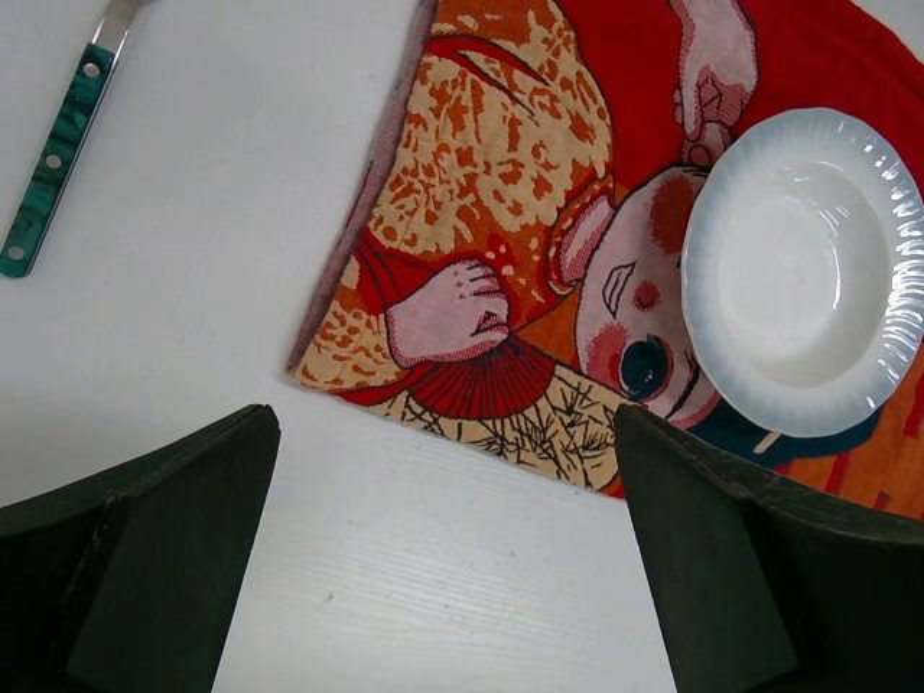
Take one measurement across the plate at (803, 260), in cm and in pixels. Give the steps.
True span ≈ 20.4 cm
Edges: (802, 110), (802, 436)
Apparent span = 436 - 110 = 326 px
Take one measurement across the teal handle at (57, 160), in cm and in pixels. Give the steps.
True span ≈ 11.5 cm
Edges: (9, 277), (103, 50)
Apparent span = √((103 - 9)² + (277 - 50)²) = 246 px
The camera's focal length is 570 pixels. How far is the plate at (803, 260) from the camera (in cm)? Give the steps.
Depth = focal length × true span / apparent span = 570 × 20.4 / 326 = 35.7 cm
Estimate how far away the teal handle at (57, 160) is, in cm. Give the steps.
Depth = focal length × true span / apparent span = 570 × 11.5 / 246 = 26.6 cm
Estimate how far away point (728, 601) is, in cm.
8.7
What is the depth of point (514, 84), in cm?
32.3
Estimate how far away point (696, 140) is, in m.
0.366
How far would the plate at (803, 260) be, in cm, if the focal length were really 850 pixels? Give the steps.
Depth = focal length × true span / apparent span = 850 × 20.4 / 326 = 53.2 cm
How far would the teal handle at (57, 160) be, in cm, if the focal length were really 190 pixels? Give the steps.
Depth = focal length × true span / apparent span = 190 × 11.5 / 246 = 8.9 cm
